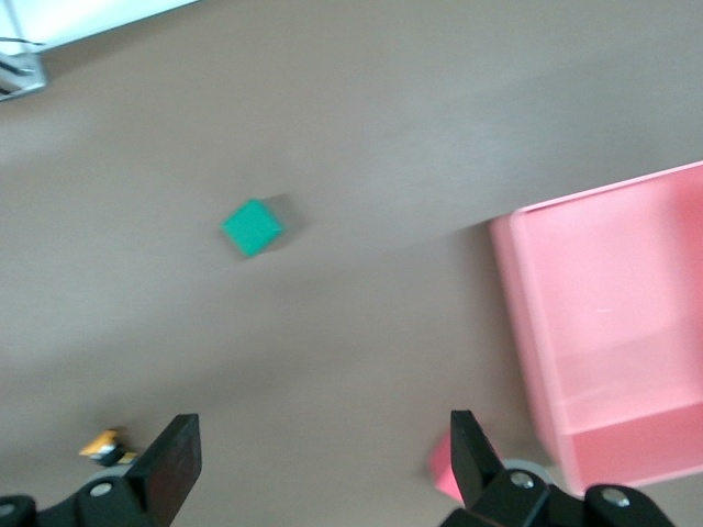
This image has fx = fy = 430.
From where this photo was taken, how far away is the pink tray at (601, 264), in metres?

It's roughly 0.527 metres from the lens.

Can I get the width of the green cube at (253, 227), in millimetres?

Approximately 55 millimetres.

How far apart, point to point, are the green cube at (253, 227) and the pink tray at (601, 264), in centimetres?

roughly 42.7 centimetres

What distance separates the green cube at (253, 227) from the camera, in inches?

It's roughly 18.9 inches from the lens.

